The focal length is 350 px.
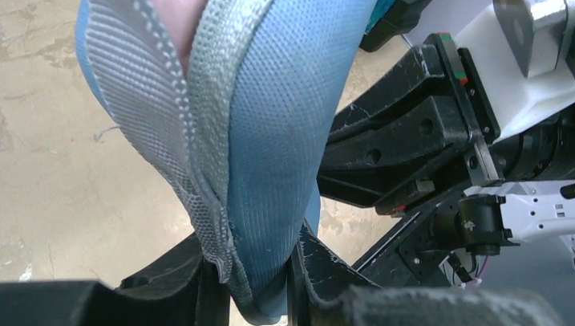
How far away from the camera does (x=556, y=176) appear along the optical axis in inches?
8.13

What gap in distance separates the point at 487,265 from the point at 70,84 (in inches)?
30.02

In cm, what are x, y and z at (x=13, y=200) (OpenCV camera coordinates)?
(-34.1, 4.6, 41.9)

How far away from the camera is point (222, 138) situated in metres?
0.070

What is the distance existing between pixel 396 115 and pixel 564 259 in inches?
30.86

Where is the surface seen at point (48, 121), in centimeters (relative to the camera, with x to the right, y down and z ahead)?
(-32.5, -5.6, 45.8)

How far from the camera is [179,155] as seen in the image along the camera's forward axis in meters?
0.074

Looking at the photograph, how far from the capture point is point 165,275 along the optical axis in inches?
2.70

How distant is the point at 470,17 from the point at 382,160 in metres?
0.662

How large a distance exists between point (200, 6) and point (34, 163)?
491mm

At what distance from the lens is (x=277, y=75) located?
0.066 metres

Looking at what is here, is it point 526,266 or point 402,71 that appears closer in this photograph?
point 402,71

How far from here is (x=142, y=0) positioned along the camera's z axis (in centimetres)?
5.9

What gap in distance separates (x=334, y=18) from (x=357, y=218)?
0.547m

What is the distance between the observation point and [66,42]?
1.626ft

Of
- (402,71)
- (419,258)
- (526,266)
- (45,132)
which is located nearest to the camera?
(402,71)

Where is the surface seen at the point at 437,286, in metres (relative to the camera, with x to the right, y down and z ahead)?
(0.256, 0.210, 0.599)

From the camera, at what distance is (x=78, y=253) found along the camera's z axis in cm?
43.0

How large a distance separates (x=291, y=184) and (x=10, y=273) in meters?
0.472

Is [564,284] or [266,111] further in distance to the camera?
[564,284]

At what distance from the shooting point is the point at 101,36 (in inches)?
2.53

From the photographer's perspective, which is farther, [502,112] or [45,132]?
[45,132]

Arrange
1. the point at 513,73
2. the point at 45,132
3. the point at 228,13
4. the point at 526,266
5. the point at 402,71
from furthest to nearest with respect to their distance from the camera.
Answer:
the point at 526,266 > the point at 45,132 > the point at 402,71 > the point at 513,73 > the point at 228,13
